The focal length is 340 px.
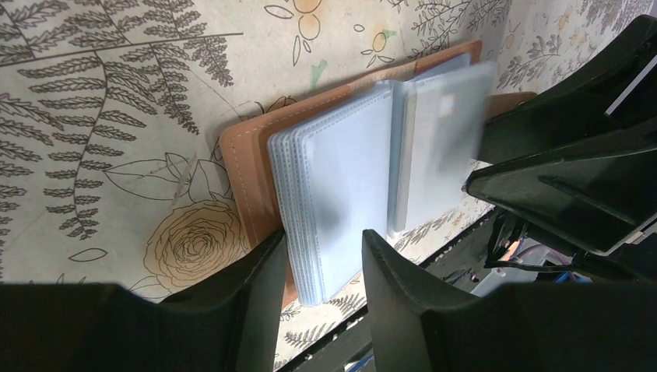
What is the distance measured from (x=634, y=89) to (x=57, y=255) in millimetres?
275

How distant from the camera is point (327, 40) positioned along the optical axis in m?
0.13

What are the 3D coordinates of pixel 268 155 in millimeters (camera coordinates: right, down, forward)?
(-22, -11, 125)

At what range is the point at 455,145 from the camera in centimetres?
19.9

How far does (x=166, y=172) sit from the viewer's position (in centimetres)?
10.8

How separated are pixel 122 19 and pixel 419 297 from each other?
3.88 inches

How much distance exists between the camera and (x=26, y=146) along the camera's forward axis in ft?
0.27

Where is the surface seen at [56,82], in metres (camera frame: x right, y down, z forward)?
(-0.066, -0.025, 0.081)

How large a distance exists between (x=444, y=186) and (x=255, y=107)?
0.14 m

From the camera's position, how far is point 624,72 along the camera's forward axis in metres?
0.18

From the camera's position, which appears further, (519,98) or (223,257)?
(519,98)

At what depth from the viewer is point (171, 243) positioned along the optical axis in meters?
0.12

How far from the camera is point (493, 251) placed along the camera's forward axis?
388 millimetres

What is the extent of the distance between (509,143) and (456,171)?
0.122 ft

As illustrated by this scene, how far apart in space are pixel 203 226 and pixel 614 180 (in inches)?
7.63

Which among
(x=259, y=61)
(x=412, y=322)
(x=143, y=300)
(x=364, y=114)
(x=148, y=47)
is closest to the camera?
(x=143, y=300)

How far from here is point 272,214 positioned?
0.459 ft

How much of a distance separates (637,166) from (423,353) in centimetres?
17.0

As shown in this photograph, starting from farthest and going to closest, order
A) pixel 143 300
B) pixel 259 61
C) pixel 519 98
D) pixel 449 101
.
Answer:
pixel 519 98 → pixel 449 101 → pixel 259 61 → pixel 143 300

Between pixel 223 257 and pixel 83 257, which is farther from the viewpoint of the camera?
pixel 223 257

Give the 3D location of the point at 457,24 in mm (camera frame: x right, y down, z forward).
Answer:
(69, -86, 178)

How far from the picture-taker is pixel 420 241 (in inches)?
10.28

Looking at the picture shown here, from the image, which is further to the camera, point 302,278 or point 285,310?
point 285,310
